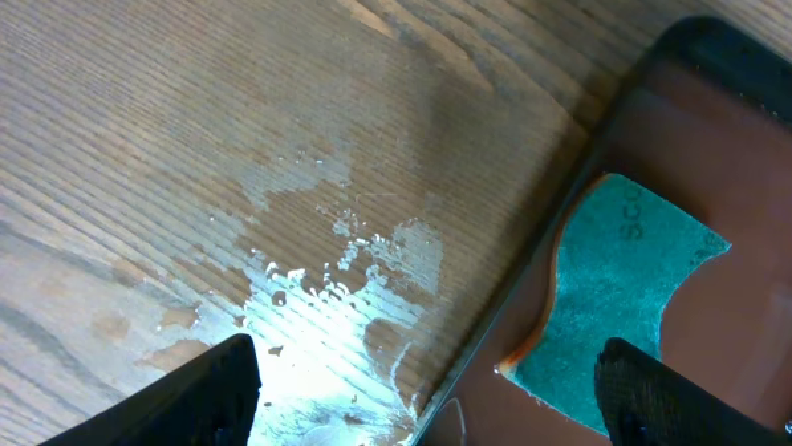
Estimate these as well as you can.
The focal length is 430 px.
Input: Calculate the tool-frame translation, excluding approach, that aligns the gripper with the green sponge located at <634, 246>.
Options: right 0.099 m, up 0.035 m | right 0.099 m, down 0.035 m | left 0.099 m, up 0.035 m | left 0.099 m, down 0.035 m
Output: right 0.099 m, down 0.035 m
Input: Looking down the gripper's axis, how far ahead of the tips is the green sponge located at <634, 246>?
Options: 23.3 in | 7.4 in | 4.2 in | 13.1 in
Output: 4.2 in
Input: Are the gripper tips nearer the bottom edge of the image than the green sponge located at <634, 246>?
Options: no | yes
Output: yes
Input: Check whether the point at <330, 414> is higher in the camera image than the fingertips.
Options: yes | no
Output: no
